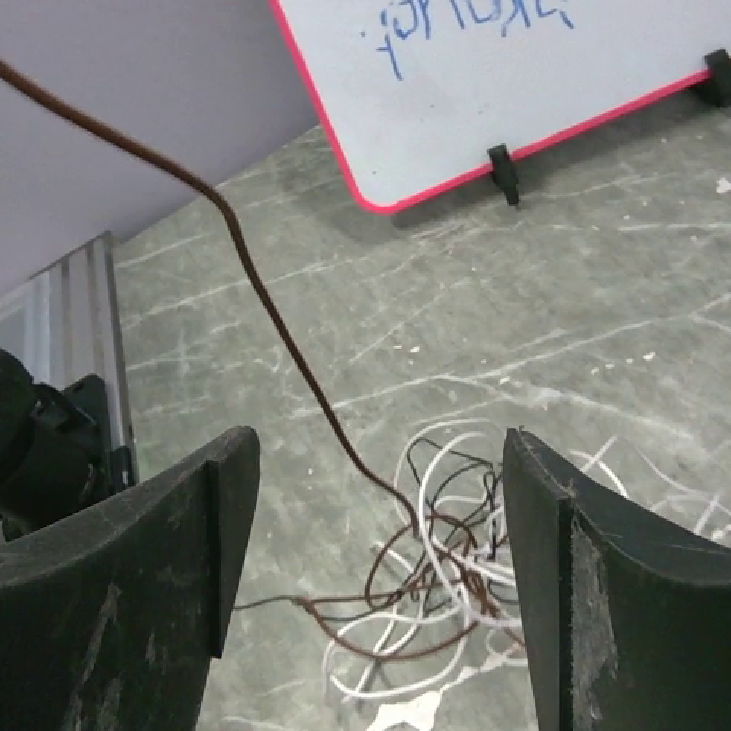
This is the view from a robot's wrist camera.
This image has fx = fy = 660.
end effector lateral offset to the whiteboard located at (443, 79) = right: 3.1 cm
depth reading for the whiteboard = 45.5 cm
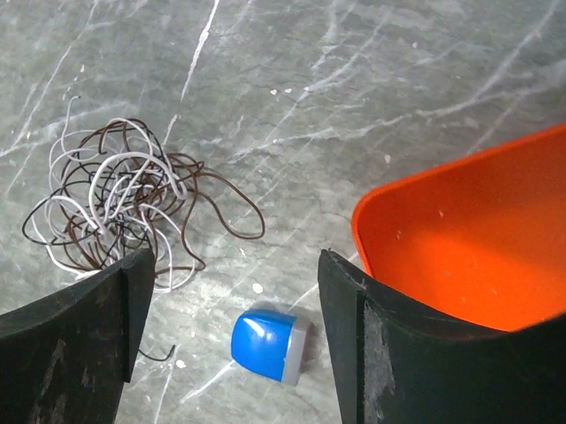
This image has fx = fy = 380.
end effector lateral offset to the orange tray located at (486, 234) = right: 15.4 cm
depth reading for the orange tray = 23.9 cm
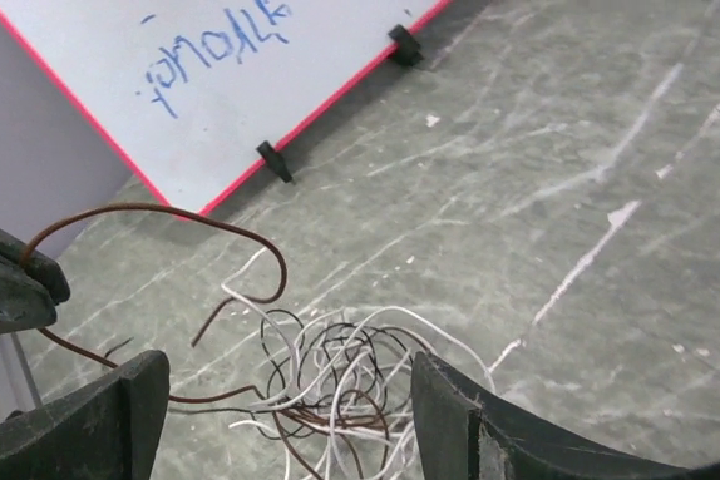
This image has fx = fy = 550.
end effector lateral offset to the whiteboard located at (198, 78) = left: 9.4 cm
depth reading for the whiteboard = 48.2 cm
